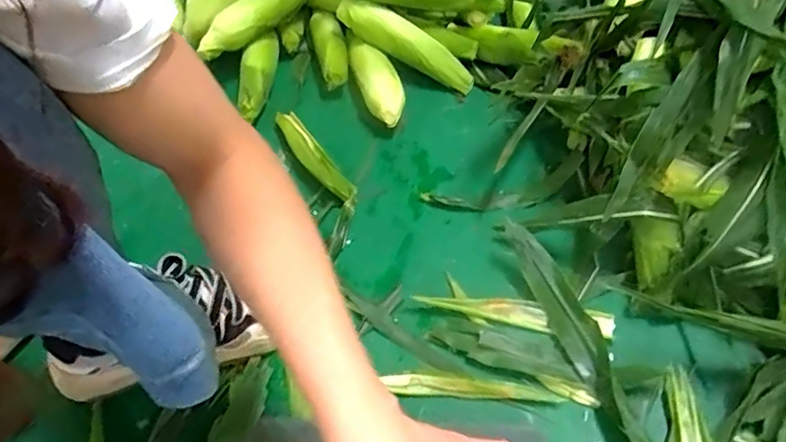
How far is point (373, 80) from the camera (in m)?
0.776
